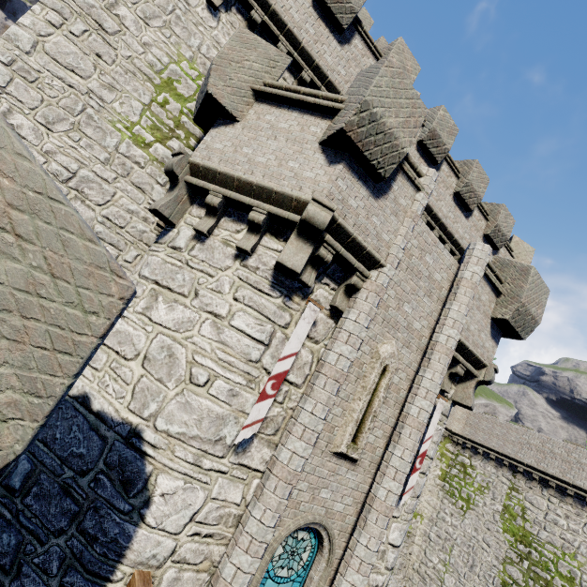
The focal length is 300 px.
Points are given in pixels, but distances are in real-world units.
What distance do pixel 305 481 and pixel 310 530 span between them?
1.35 meters

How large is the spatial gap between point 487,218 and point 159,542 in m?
17.2

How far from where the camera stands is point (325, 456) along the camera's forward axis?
6.32 metres

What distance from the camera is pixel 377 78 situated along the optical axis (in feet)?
17.9

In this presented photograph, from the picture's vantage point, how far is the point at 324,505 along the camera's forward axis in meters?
6.35

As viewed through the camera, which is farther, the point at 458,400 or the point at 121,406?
the point at 458,400

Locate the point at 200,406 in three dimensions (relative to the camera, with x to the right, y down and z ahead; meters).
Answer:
(-1.60, 1.94, 5.12)

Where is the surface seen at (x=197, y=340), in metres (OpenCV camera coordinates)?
(-1.75, 0.87, 5.46)

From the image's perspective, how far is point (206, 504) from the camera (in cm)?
511

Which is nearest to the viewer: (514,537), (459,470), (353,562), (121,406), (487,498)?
(121,406)

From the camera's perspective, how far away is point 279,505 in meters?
5.16

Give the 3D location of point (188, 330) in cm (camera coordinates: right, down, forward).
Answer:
(-194, 69, 556)

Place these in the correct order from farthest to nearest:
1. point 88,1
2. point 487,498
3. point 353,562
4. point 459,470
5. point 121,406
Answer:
point 459,470
point 487,498
point 88,1
point 353,562
point 121,406

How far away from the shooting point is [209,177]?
20.7 feet

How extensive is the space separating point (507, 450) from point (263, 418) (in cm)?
2819

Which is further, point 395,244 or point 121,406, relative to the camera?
point 395,244

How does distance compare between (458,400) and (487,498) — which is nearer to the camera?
(458,400)

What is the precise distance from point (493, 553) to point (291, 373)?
28.1 meters

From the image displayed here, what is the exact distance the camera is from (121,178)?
7.27 metres

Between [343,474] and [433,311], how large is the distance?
4.63 metres

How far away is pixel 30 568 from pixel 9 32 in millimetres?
10007

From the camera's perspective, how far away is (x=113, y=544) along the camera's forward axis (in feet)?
14.9

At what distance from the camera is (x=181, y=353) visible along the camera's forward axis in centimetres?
543
